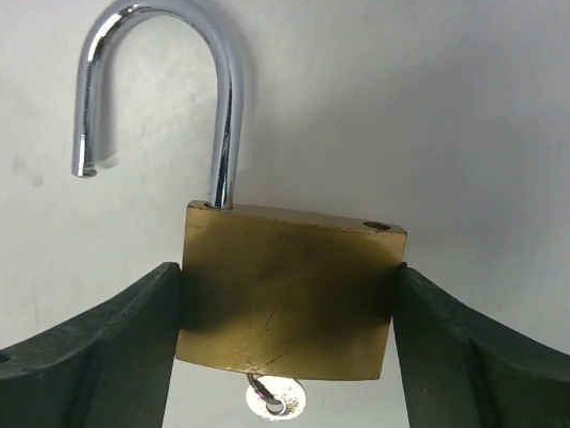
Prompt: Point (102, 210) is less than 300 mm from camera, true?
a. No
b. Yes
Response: b

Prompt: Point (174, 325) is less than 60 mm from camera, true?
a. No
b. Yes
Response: a

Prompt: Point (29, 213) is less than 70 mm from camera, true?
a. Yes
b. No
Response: b

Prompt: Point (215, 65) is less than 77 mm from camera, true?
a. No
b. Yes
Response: a

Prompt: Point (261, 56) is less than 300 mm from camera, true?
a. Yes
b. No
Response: a

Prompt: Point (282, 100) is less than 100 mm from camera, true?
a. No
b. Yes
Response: a

